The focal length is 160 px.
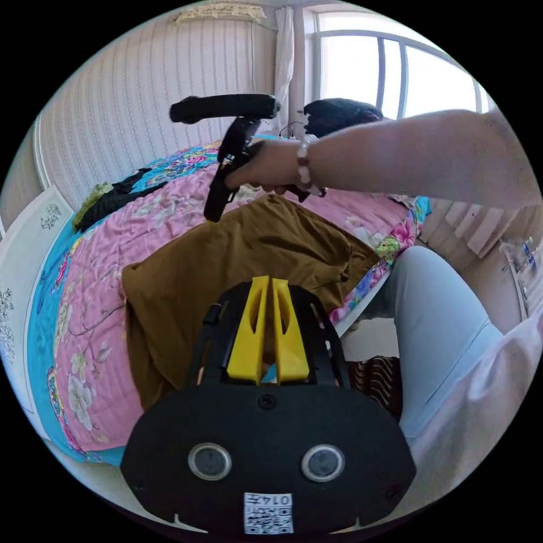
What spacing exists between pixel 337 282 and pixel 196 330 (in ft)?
0.870

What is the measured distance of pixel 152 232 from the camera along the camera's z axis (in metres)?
0.394

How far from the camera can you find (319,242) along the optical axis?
33.7 centimetres

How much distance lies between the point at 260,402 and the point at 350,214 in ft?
1.624

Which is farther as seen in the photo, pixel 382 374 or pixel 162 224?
pixel 162 224

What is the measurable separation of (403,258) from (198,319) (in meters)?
0.530

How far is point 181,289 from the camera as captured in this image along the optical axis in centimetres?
26.2

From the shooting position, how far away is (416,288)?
279mm

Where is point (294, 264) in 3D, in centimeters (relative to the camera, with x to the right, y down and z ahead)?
(3.7, -2.4, 29.7)

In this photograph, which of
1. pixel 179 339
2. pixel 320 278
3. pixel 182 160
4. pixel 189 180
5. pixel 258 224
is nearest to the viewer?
pixel 179 339

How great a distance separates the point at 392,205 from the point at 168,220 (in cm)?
81.0

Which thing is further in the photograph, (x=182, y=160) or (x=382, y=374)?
(x=182, y=160)

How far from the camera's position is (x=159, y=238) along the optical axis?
0.373 m

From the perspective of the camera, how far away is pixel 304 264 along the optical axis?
0.970 ft

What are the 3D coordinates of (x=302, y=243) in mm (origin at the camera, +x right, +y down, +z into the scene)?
(58, -71, 327)

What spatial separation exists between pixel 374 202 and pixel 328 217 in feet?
0.873

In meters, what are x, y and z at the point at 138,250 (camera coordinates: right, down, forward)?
(-0.380, -0.075, 0.346)

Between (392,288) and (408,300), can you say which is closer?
(408,300)

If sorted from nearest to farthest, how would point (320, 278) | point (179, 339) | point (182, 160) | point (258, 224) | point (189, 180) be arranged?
point (179, 339) < point (320, 278) < point (258, 224) < point (189, 180) < point (182, 160)

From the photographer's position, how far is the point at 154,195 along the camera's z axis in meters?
0.556

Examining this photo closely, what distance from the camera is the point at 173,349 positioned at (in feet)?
0.686

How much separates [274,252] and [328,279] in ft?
0.390

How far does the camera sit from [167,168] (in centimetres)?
87.6
